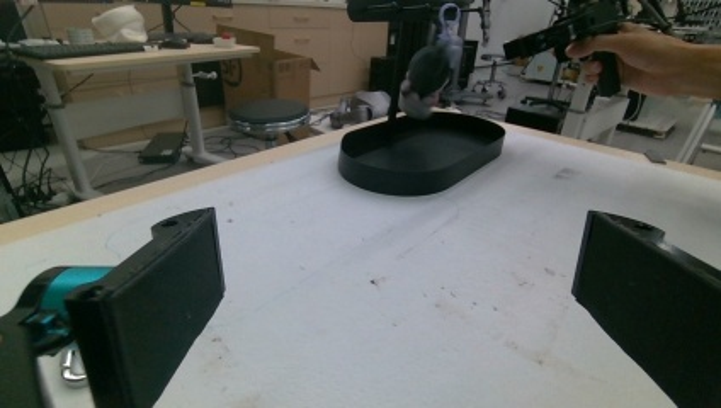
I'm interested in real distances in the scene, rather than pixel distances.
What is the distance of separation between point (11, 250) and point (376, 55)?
344.1 centimetres

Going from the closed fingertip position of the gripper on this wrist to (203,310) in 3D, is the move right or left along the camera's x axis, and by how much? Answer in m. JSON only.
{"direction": "left", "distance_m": 0.043}

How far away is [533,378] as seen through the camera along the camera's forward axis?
0.212m

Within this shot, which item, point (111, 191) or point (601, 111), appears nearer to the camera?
point (111, 191)

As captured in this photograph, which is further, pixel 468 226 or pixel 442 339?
pixel 468 226

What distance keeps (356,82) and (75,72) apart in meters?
2.504

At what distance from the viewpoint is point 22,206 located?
4.757 feet

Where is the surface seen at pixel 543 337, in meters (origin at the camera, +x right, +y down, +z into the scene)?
(0.119, 0.087, 0.239)

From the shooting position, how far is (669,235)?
0.362 metres

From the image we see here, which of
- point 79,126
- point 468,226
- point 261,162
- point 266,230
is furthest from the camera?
point 79,126

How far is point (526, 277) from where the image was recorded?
293mm

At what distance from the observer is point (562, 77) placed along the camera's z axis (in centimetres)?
358.4

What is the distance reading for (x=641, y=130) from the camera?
302.3 cm

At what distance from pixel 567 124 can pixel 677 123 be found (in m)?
2.161

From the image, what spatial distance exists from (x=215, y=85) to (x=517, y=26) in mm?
3129

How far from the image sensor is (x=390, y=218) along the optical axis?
36.5cm

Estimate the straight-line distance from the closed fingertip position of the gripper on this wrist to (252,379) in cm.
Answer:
14.5

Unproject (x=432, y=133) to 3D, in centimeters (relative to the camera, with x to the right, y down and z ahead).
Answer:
(11.9, -11.7, 61.3)

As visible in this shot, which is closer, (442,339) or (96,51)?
(442,339)

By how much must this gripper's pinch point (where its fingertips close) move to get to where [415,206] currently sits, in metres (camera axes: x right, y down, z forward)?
(0.048, -0.005, 0.275)

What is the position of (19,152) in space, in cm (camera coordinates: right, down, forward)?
(-191.8, -29.0, 206.0)

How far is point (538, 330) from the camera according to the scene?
24.4 centimetres

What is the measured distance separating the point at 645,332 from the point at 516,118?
7.447ft

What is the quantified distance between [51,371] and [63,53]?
4.437ft

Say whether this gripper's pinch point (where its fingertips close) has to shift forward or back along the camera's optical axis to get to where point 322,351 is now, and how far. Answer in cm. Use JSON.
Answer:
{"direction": "forward", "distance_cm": 10.9}

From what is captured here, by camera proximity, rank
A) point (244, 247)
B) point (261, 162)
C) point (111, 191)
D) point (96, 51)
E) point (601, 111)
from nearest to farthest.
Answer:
point (244, 247) → point (261, 162) → point (96, 51) → point (111, 191) → point (601, 111)

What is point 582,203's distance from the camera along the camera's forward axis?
41.6 centimetres
